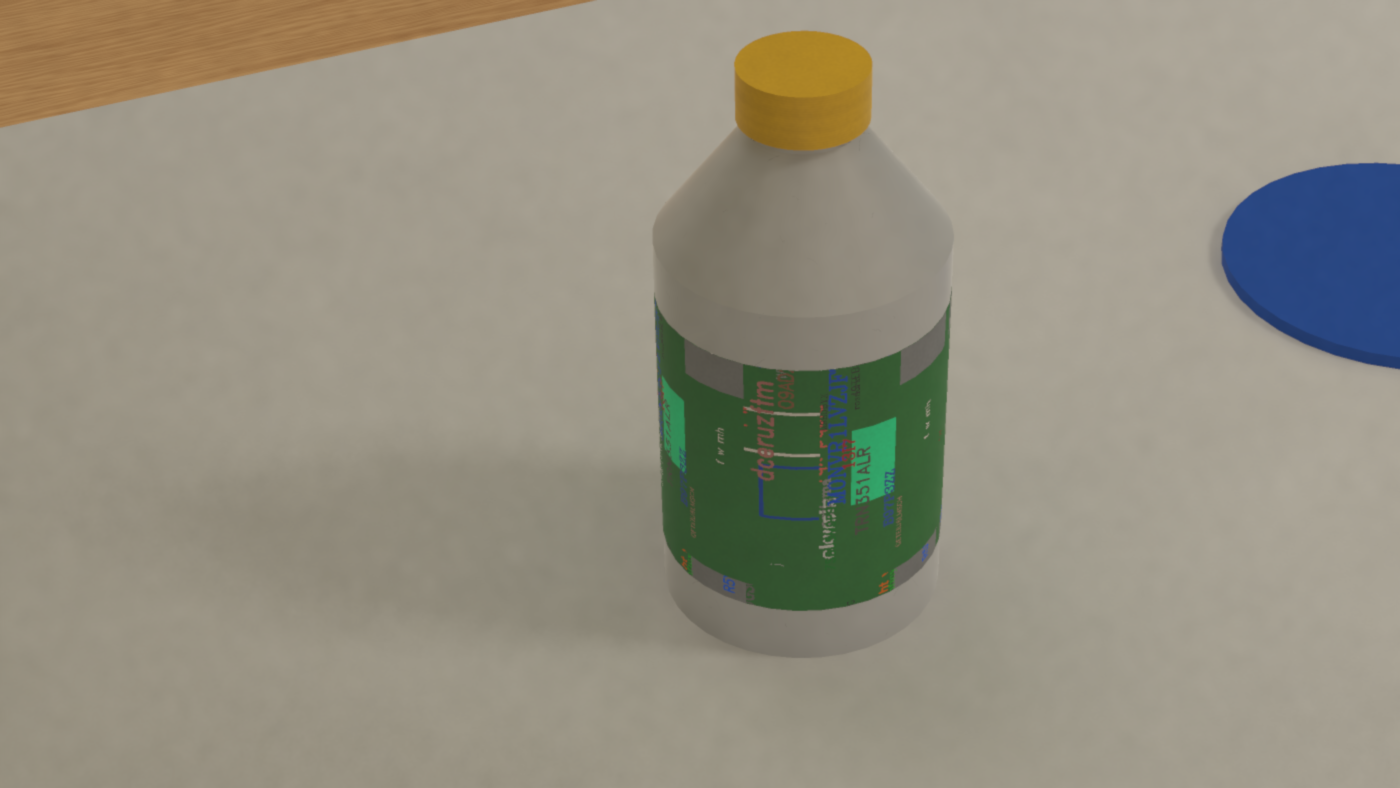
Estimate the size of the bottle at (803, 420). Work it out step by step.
Real size ≈ 15.0 cm
Opposite edges: (803, 31), (803, 657)
Size in the image = 657 − 31 = 626 px
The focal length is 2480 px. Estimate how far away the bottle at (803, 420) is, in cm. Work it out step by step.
Distance = focal length × real size ÷ size in the image = 2480 × 15.0 ÷ 626 = 59.4 cm
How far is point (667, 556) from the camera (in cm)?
60.9
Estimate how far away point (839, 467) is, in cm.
56.1
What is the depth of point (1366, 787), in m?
0.556
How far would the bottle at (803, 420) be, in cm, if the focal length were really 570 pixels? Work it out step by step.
Distance = focal length × real size ÷ size in the image = 570 × 15.0 ÷ 626 = 13.7 cm
